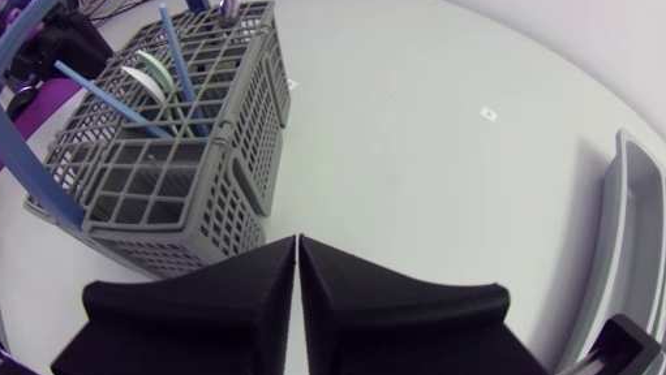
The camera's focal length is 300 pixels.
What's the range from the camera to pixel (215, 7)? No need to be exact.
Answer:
22 centimeters
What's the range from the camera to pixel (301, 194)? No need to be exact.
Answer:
25 centimeters
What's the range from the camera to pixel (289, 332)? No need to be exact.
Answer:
19 centimeters
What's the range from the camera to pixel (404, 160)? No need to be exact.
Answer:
27 centimeters
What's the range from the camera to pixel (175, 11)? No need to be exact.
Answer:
52 centimeters
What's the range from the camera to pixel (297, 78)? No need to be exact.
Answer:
34 centimeters
